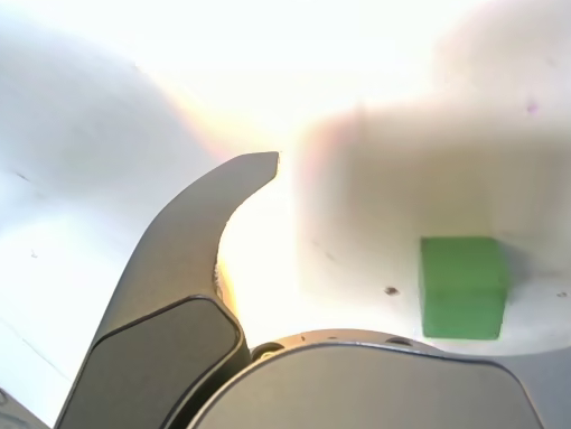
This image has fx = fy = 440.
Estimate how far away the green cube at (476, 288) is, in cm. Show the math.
Actual size: about 4.1 cm
Edge pixels: (420, 288), (508, 288)
Apparent size = 508 - 420 = 88 px
Depth = focal length * actual size / apparent size = 440 * 4.1 / 88 = 20.5 cm
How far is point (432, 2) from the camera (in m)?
0.180
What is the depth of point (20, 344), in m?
0.416
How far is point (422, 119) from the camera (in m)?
0.209
